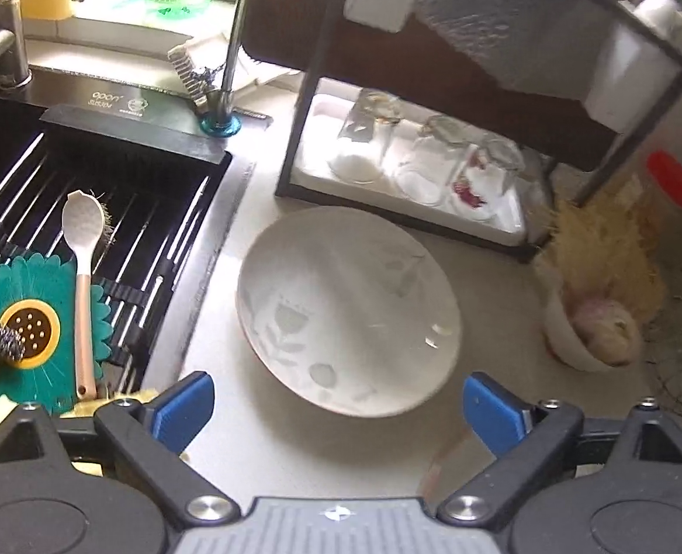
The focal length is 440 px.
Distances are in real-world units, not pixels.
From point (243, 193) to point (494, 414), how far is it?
34.7 centimetres

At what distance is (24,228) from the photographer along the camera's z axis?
0.397m

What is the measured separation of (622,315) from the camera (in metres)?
0.339

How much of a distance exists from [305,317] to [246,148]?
0.203 metres

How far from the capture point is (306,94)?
321 mm

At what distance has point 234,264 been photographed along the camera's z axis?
14.37 inches

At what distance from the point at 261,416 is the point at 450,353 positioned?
0.156 m

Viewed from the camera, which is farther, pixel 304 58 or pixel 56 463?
pixel 304 58

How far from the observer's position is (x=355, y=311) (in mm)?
375

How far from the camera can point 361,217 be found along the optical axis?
1.276ft

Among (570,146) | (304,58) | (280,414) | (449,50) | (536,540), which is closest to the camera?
(536,540)

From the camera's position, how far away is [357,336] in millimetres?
362

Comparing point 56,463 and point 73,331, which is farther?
point 73,331

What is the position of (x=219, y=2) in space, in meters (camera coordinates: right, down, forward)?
(-0.171, -0.387, 0.515)

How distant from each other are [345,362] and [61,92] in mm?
451

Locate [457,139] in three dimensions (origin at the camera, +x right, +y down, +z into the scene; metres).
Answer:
(0.121, -0.142, 0.429)

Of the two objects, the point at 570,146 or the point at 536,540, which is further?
the point at 570,146

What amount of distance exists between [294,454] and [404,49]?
13.81 inches

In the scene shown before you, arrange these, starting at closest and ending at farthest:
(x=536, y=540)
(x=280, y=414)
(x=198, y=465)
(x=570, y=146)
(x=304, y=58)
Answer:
(x=536, y=540) < (x=198, y=465) < (x=280, y=414) < (x=304, y=58) < (x=570, y=146)

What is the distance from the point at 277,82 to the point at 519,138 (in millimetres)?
296

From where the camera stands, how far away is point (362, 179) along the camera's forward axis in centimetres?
45.2

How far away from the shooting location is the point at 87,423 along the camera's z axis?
8.5 cm

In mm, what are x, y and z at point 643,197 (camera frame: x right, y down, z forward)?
(396, -104, 470)
